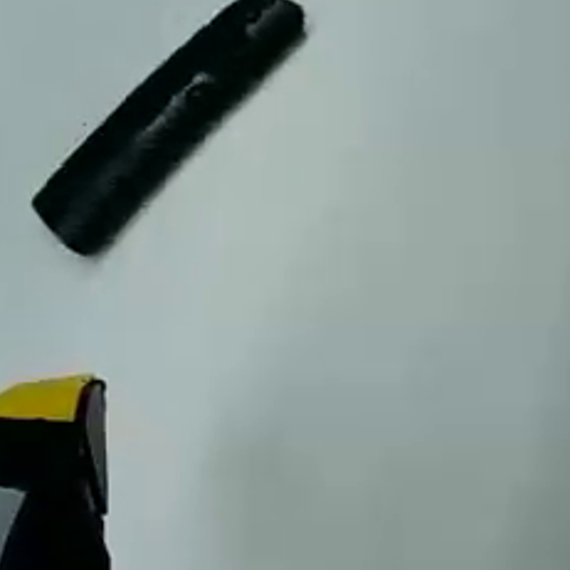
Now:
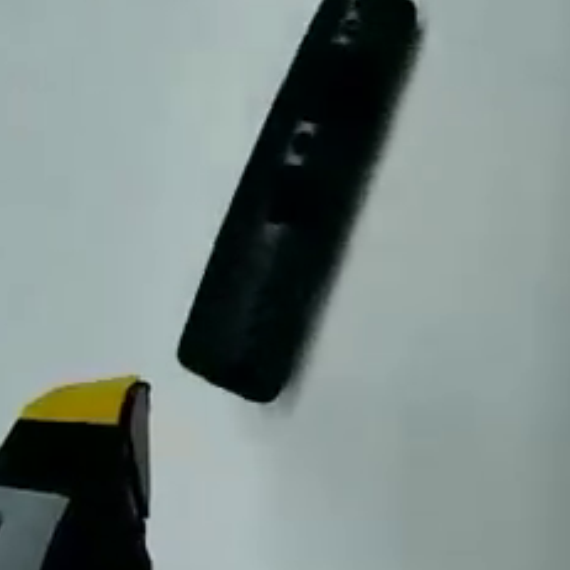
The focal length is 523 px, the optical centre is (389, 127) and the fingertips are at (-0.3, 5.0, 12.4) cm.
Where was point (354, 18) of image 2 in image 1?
[260, 13]
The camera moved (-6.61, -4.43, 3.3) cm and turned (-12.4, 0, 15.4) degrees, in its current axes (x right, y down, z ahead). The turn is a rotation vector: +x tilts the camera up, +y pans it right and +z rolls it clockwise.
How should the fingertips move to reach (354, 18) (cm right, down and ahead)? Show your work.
In image 1: (260, 13)
Lens distortion: small
Without the rotation = (260, 13) rotated by (12.4, 0, -15.4) degrees = (208, -69)
Parallax in x = 208 − 354 = -146 px
Pixels from centre = 208 − 389 = -181 px
Depth = (focal length × move right − pixels from centre × move ahead) / parallax = (523 × (-6.61) − (-181) × 3.3) / (-146) = (-3457.03 − (-597.3)) / (-146) = -2859.73 / (-146) = 19.6 cm
Right of the camera = (x − centre x) × depth / focal length = (354 − 389) × 19.6 / 523 = -1.3 cm
Down from the camera = (y − centre y) × depth / focal length = (18 − 127) × 19.6 / 523 = -4.1 cm
Offset = (right, down, depth) − fingertips = (-1.3, -4.1, 19.6) − (-0.3, 5.0, 12.4) = (-1.0, -9.1, 7.2) cm
Would closing now pinch that exact spot? no
